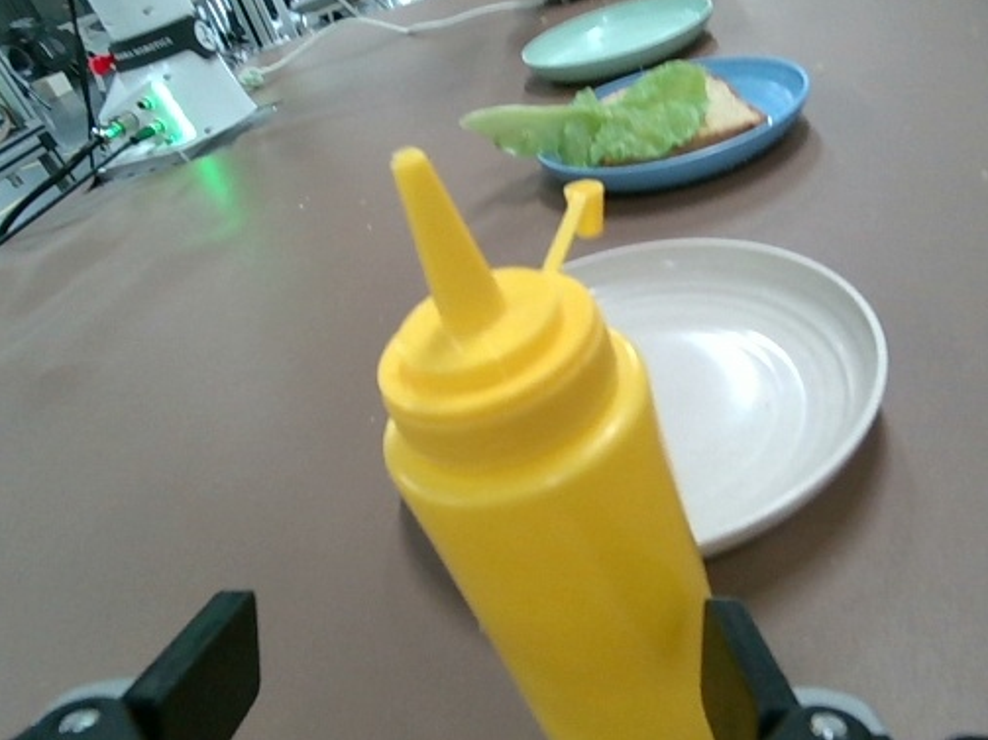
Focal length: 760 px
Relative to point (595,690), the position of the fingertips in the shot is higher.
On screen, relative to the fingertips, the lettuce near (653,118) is higher.
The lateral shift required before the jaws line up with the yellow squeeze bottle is 0.3 in right.
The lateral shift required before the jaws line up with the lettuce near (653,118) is 3.6 in right.
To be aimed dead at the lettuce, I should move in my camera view up.
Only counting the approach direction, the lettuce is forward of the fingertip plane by 14.5 in.
